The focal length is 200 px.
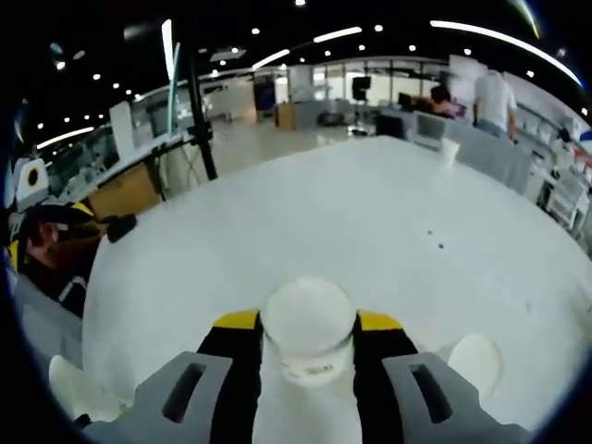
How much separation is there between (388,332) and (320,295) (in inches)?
1.65

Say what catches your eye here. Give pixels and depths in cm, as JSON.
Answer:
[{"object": "white table", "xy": [370, 222], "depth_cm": 30.6}, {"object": "white paper cup", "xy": [308, 326], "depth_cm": 8.5}]

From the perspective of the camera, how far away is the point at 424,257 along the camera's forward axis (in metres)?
0.236

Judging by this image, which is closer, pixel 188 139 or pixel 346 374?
pixel 346 374

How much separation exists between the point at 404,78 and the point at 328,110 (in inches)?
90.34

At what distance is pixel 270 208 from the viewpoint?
35.6 centimetres

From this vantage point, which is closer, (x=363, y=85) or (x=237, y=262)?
(x=237, y=262)

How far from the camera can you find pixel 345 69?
420.1 cm

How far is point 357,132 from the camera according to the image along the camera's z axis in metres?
4.275

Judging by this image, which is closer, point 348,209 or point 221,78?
point 348,209

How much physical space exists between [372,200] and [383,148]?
426mm

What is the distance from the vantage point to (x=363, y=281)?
0.711 feet

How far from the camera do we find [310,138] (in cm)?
407.8

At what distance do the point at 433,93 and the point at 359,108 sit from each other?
3312 millimetres

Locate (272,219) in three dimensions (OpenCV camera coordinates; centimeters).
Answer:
(-5.7, -1.0, 32.6)

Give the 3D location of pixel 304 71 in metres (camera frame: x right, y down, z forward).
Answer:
(-0.046, -4.668, 4.628)

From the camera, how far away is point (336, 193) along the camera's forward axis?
1.269ft

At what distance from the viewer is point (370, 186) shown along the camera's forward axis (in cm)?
41.0
